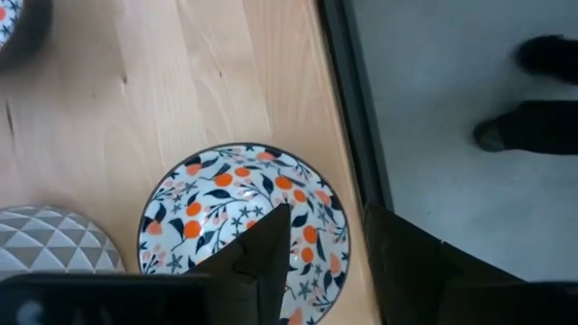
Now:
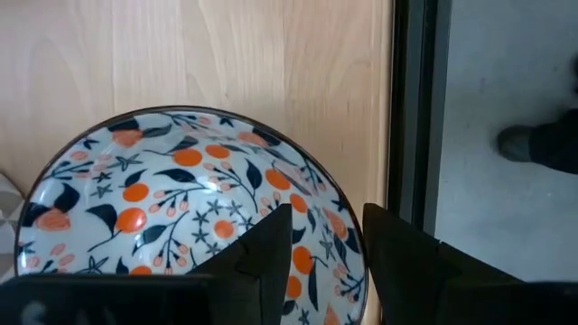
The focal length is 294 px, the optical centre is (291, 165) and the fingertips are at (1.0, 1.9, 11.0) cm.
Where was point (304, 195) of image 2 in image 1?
[302, 187]
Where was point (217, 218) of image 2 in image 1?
[247, 220]
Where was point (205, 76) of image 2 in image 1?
[217, 128]
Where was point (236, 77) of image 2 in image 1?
[237, 124]
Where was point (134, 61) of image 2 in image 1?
[170, 130]
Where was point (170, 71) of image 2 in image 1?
[195, 130]
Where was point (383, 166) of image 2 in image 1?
[348, 164]
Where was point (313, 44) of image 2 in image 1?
[283, 95]
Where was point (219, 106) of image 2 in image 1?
[241, 141]
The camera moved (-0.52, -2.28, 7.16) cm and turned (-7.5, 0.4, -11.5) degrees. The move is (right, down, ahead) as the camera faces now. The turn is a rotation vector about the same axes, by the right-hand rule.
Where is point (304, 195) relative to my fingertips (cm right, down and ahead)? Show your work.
In image 1: (302, 187)
Lens distortion: small
Without the rotation = (302, 187) rotated by (7.5, -0.4, 11.5) degrees = (299, 150)
Disparity in y = 150 - 195 = -45 px
Pixels from centre = 150 - 165 = -15 px
Depth = (focal length * move down - pixels from centre * move ahead) / disparity = (294 * (-2.28) - (-15) * 7.16) / (-45) = (-670.32 - (-107.4)) / (-45) = -562.92 / (-45) = 12.5 cm
Right of the camera = (x - centre x) * depth / focal length = (304 - 291) * 12.5 / 294 = 0.6 cm
Down from the camera = (y - centre y) * depth / focal length = (195 - 165) * 12.5 / 294 = 1.3 cm
Offset = (right, down, depth) - fingertips = (0.6, 1.3, 12.5) - (1.0, 1.9, 11.0) = (-0.4, -0.6, 1.5) cm
Between the fingers? no
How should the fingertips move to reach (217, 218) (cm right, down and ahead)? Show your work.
In image 1: (247, 220)
Lens distortion: small
Without the rotation = (247, 220) rotated by (7.5, -0.4, 11.5) degrees = (239, 171)
Disparity in y = 171 - 218 = -47 px
Pixels from centre = 171 - 165 = 6 px
Depth = (focal length * move down - pixels from centre * move ahead) / disparity = (294 * (-2.28) - 6 * 7.16) / (-47) = (-670.32 - 42.96) / (-47) = -713.28 / (-47) = 15.2 cm
Right of the camera = (x - centre x) * depth / focal length = (217 - 291) * 15.2 / 294 = -3.8 cm
Down from the camera = (y - centre y) * depth / focal length = (218 - 165) * 15.2 / 294 = 2.7 cm
Offset = (right, down, depth) - fingertips = (-3.8, 2.7, 15.2) - (1.0, 1.9, 11.0) = (-4.8, 0.8, 4.2) cm
Between the fingers? no
